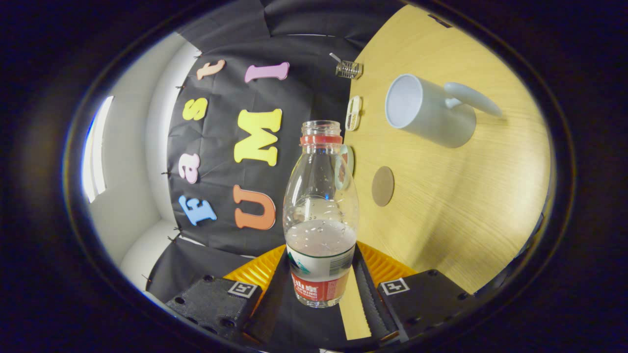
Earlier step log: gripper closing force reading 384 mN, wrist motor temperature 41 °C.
Is the distance from the camera to point (211, 241) greater than the distance to the bottle @ (321, 215)? Return a boolean.
True
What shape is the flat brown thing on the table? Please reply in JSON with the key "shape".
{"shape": "round"}
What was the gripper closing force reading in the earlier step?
The gripper closing force reading was 384 mN.
Give me the range from the camera to the round brown coaster @ (382, 186). Measure in metres. No need to be exact.
Approx. 0.33 m
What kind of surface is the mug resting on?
A light wooden tabletop
Next, the distance between point (379, 151) and the white cup @ (429, 110). Measure in metres. No need to be exact.
Approx. 0.28 m
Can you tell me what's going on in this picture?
A fisheye view shows a gripper at a clear plastic bottle, with a pale mug on a wooden table and colorful letters on a black backdrop.
